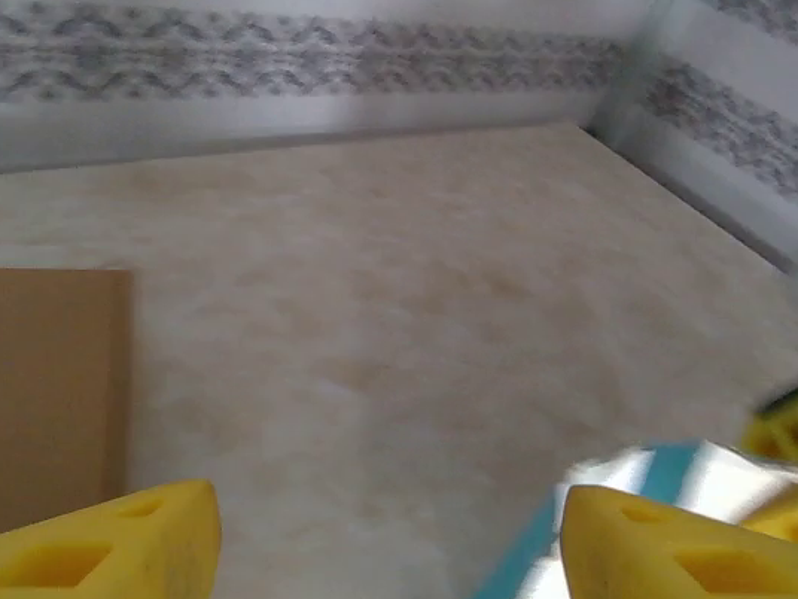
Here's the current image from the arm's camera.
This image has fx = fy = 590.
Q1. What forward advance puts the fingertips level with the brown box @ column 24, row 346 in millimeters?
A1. ~144 millimetres

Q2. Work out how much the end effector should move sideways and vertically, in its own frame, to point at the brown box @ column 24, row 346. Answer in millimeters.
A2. left 157 millimetres / down 56 millimetres

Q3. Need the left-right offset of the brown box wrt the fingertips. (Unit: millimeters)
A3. left 157 millimetres

